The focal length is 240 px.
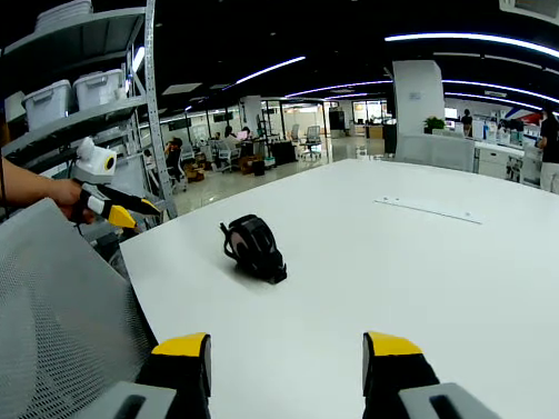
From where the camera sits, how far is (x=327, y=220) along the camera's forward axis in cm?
51.4

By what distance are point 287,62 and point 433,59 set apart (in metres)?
3.371

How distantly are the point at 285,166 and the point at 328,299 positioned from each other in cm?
449.8

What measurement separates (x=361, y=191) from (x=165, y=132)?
558.0 centimetres

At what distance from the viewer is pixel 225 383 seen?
18.0 centimetres

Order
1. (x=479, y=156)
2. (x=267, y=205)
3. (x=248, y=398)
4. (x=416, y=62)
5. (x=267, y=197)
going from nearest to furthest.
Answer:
(x=248, y=398) < (x=267, y=205) < (x=267, y=197) < (x=479, y=156) < (x=416, y=62)

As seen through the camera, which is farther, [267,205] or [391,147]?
[391,147]

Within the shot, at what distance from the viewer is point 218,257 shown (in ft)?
1.390

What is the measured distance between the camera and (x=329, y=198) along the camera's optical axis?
651 mm

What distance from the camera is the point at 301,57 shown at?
13.590 ft

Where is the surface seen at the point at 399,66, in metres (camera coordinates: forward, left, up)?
(4.093, -2.640, 3.297)

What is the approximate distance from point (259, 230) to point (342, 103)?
5.653 meters

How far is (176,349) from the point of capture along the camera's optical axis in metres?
0.080

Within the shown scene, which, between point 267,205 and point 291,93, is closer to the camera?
point 267,205

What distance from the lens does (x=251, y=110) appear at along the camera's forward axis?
529.0 centimetres

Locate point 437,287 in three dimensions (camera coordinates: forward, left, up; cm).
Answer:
(25.6, -21.5, -10.3)

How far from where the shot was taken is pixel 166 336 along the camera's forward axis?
243 mm

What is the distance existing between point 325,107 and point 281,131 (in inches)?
46.97

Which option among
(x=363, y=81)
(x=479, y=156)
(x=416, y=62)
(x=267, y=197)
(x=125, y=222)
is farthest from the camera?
(x=363, y=81)

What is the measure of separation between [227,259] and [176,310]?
0.468 ft

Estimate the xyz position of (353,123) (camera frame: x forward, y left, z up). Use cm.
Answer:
(517.8, -175.0, 206.6)

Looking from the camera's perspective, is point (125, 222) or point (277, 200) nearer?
point (125, 222)

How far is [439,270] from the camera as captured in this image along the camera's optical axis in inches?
11.25
